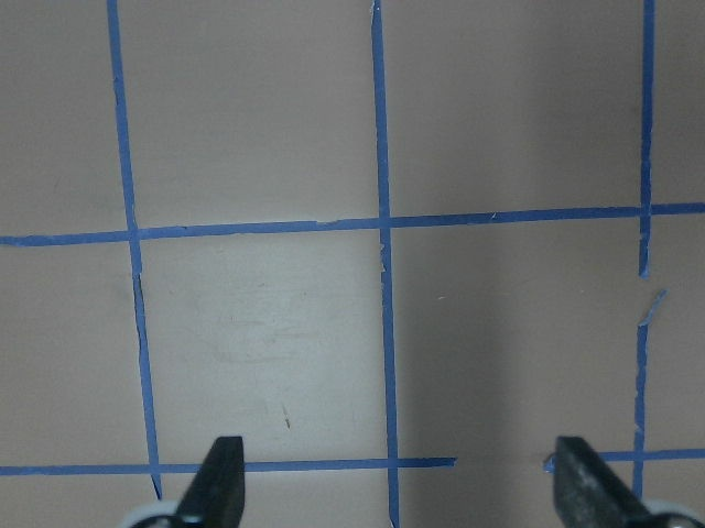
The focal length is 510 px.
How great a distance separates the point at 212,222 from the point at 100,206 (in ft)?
0.356

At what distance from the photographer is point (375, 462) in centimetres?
51.0

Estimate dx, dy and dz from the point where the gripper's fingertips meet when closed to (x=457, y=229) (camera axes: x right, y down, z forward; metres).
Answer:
(0.083, -0.091, 0.320)

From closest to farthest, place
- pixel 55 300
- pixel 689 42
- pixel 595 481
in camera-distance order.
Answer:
pixel 595 481 < pixel 689 42 < pixel 55 300

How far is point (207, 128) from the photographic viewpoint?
47.6cm

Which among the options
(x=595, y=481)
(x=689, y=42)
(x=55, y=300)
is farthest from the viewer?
(x=55, y=300)

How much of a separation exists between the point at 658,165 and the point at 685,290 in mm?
122

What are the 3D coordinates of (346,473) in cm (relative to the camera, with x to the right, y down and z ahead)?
(-1.1, 21.2, 51.3)

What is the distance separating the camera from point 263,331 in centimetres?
49.8

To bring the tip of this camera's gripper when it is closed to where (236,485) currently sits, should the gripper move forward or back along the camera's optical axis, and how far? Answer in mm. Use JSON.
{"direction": "back", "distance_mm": 25}

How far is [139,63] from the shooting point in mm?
471

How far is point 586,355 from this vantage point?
492 mm

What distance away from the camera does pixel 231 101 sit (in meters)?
0.472

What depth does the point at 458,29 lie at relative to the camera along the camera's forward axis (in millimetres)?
459

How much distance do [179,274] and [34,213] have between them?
0.151m

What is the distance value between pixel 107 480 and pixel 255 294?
0.251 metres

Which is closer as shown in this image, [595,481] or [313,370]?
[595,481]

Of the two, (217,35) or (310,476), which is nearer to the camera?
(217,35)

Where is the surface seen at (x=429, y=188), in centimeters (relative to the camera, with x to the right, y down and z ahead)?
(6.7, -7.0, 47.7)

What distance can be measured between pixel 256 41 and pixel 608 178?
0.348m

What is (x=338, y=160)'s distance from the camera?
0.476m

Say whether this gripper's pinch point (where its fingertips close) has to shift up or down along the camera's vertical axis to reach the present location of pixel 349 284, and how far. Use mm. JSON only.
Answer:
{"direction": "up", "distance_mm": 38}

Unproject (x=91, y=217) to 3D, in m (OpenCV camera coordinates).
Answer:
(-0.255, -0.044, 0.490)

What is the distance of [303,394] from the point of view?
505mm

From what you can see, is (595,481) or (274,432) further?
(274,432)

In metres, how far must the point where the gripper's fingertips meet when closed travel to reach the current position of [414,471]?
0.384

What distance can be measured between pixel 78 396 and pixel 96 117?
277mm
